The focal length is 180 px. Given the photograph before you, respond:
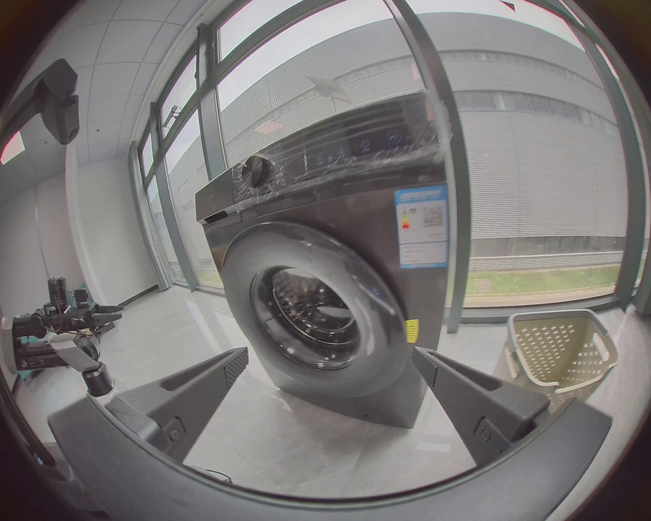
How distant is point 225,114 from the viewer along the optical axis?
3.327ft

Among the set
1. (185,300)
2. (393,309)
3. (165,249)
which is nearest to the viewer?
(393,309)

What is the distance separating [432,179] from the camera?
183mm

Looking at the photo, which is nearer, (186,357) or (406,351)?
(406,351)

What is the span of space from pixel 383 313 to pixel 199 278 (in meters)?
2.571

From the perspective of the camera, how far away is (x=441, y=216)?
0.642 feet

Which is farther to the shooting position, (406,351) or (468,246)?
(468,246)

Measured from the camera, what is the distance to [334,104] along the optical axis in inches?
28.22

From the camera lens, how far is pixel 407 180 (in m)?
0.197

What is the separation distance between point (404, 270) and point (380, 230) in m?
0.068

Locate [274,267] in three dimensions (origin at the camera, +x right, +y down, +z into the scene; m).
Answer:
(-0.108, 0.014, 0.365)

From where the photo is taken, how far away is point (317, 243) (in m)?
0.292

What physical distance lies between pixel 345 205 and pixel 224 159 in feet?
4.630

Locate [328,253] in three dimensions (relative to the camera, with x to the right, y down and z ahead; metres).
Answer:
(0.004, -0.012, 0.287)

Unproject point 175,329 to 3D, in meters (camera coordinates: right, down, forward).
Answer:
(-1.399, 0.644, 1.262)

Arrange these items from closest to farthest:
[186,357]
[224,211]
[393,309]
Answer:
[393,309]
[224,211]
[186,357]

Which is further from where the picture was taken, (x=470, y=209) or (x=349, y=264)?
(x=470, y=209)

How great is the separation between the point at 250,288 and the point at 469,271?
0.947 metres

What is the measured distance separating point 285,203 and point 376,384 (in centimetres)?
45.2

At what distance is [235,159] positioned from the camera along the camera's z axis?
1.116 m

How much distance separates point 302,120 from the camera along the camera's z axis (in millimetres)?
817

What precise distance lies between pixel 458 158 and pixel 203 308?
2.275 metres

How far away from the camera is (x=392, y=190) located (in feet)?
0.690
